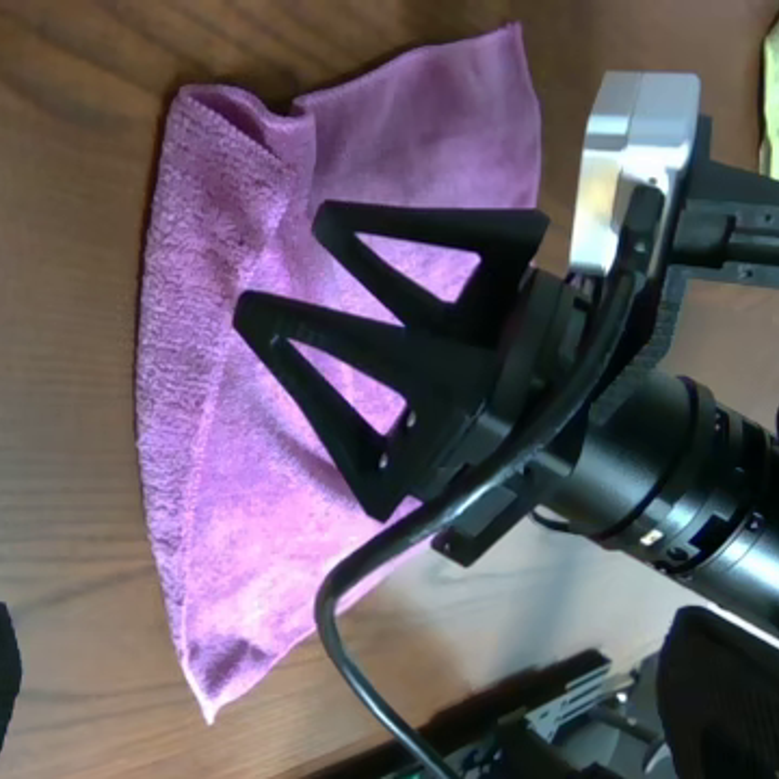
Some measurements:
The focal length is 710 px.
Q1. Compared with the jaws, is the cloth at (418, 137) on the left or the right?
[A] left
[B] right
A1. B

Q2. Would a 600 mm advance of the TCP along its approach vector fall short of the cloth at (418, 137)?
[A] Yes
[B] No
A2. B

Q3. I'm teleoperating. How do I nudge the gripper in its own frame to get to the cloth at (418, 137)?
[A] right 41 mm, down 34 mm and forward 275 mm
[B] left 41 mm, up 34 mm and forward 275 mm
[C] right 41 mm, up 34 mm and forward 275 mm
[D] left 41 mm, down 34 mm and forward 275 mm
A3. C

